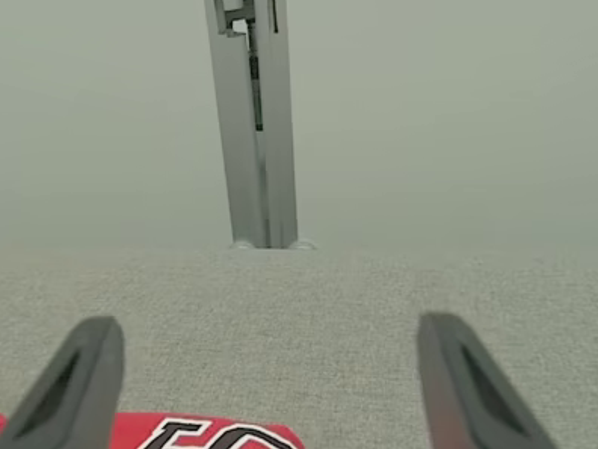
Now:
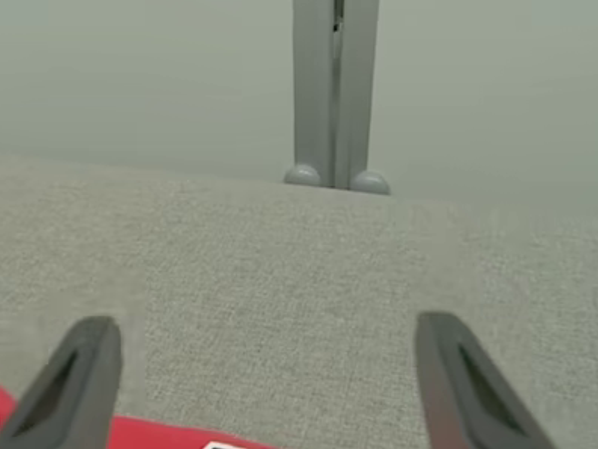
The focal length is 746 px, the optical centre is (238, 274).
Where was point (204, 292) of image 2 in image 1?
[155, 330]
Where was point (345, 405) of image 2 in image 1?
[275, 398]
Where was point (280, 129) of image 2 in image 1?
[217, 211]
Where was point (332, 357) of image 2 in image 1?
[264, 365]
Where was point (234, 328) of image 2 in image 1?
[182, 353]
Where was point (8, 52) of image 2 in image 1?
out of view
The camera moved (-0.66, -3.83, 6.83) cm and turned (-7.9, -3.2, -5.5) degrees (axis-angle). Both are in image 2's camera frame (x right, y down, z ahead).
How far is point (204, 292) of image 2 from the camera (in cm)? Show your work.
In image 1: (155, 330)
Lens distortion: small
Corrected for the turn = (155, 330) rotated by (7.9, 3.2, 5.5) degrees = (197, 221)
Parallax in y = 221 − 292 = -71 px
Pixels from centre = 221 − 274 = -53 px
Depth = (focal length × move down − pixels from centre × move ahead) / parallax = (746 × (-3.83) − (-53) × 6.83) / (-71) = (-2857.18 − (-361.99)) / (-71) = -2495.19 / (-71) = 35.1 cm
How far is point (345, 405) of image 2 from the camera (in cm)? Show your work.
In image 1: (275, 398)
Lens distortion: small
Corrected for the turn = (275, 398) rotated by (7.9, 3.2, 5.5) degrees = (309, 299)
Parallax in y = 299 − 405 = -106 px
Pixels from centre = 299 − 274 = 25 px
Depth = (focal length × move down − pixels from centre × move ahead) / parallax = (746 × (-3.83) − 25 × 6.83) / (-106) = (-2857.18 − 170.75) / (-106) = -3027.93 / (-106) = 28.6 cm
